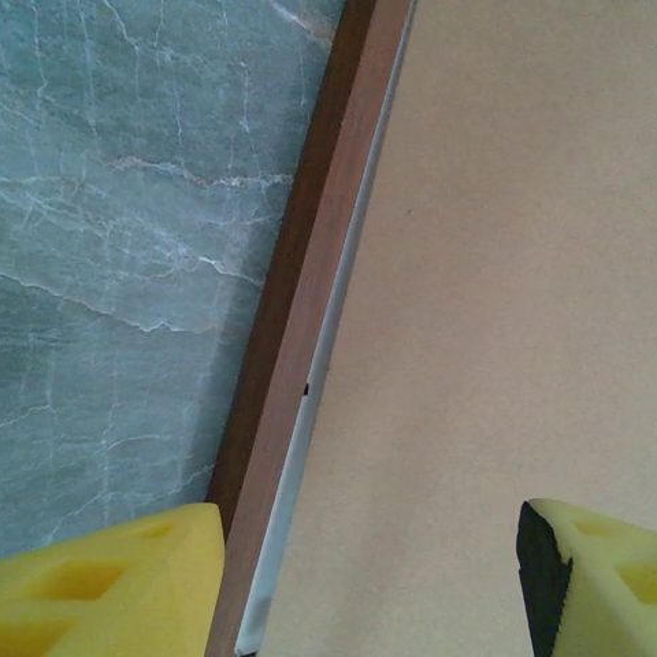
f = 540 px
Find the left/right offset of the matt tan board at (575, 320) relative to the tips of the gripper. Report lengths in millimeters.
82 mm to the right.
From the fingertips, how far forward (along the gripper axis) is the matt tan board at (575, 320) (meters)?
~0.126 m.
